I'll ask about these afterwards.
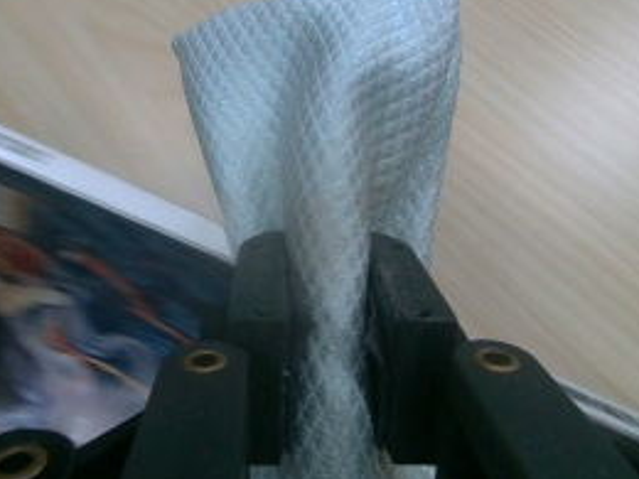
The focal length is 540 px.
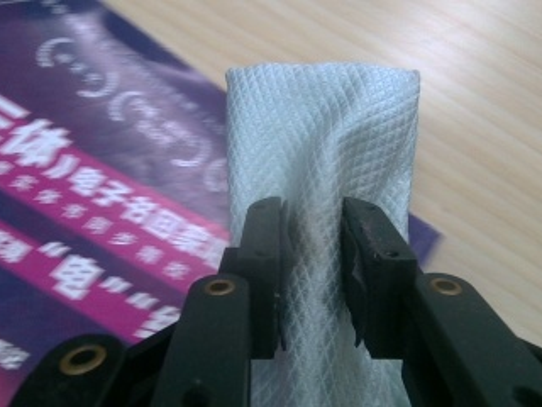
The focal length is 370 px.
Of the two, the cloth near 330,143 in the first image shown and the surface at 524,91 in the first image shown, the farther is the surface at 524,91 in the first image shown.
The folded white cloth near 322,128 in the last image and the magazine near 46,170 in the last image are 10.2 centimeters apart.
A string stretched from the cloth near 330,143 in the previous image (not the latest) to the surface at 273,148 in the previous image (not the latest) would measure 1.3 centimeters.
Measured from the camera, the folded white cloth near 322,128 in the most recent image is 10.6 centimeters away.
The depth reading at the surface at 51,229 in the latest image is 12.7 centimeters.
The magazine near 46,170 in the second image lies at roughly 13.6 centimeters from the camera.
